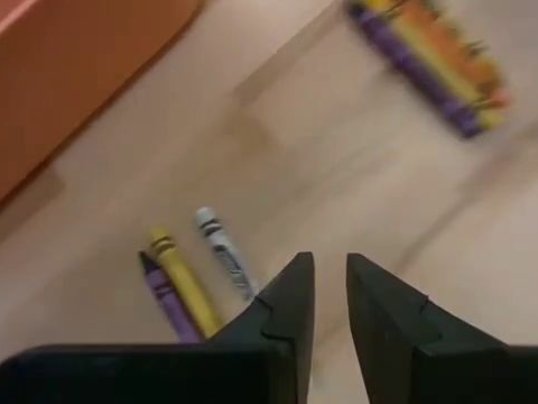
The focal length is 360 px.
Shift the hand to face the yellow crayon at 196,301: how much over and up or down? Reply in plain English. I'd say 5.7 cm to the left and 4.3 cm down.
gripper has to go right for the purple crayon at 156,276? No
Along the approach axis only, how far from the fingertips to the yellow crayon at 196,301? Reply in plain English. About 4.5 cm, forward only.
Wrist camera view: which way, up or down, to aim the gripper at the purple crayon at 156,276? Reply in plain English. Nudge it down.
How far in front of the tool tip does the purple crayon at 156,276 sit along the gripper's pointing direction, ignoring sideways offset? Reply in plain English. Something like 5.2 cm.
